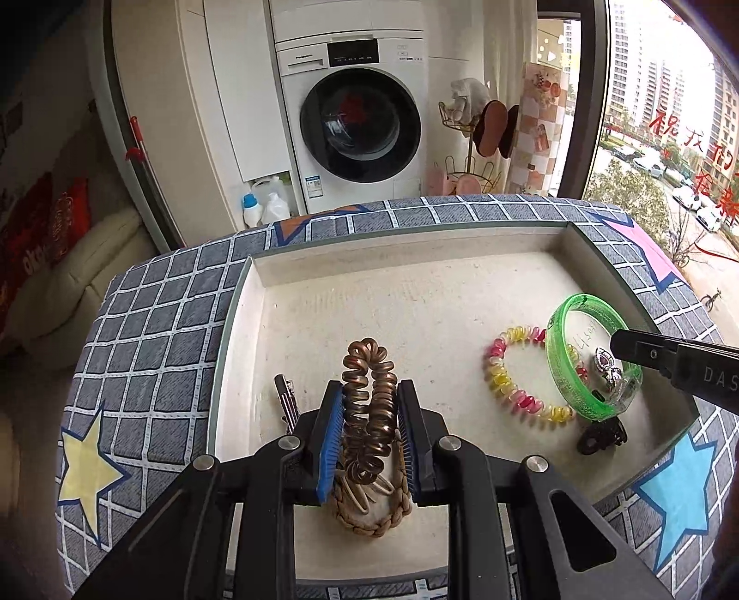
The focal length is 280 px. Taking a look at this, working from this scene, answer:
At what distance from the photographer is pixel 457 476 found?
0.202 ft

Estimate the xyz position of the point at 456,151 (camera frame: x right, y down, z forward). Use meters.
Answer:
(0.399, -0.781, 1.155)

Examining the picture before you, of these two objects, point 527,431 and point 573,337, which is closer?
point 527,431

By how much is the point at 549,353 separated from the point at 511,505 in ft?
0.297

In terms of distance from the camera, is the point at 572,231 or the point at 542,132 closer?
the point at 572,231

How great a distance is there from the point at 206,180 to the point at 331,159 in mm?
523

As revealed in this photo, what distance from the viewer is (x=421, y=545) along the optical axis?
10.2cm

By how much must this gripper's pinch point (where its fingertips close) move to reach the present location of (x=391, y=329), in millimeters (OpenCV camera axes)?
(13, -26, 57)

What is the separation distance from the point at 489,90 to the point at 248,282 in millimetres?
1339

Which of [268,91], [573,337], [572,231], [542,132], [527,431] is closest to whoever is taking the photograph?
[527,431]

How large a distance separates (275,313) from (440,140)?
125.8 centimetres

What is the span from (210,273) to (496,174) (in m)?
1.239

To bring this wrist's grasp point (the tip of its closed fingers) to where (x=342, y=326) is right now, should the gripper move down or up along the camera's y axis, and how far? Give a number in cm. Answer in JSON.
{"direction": "up", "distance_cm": 2.7}

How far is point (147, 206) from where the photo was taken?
0.763 metres

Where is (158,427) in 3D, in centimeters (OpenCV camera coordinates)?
(-15.2, 8.0, 14.8)

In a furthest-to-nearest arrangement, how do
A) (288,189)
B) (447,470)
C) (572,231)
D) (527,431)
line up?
(288,189) > (572,231) > (527,431) > (447,470)

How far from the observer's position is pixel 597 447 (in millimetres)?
108

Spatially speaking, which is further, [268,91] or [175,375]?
[268,91]

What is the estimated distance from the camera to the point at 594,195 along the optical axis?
34.04 inches

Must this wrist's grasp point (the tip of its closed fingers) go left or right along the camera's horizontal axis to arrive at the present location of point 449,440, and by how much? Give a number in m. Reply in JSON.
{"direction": "right", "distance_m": 0.022}

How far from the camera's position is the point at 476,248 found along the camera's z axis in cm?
22.4

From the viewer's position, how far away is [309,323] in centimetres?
19.6

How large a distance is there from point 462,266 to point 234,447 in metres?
0.207

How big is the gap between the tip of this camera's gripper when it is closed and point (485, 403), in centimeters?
6.8

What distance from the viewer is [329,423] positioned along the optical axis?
0.286 ft

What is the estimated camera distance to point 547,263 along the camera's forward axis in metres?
0.222

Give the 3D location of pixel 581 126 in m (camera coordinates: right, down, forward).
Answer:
(0.768, -0.696, 0.659)
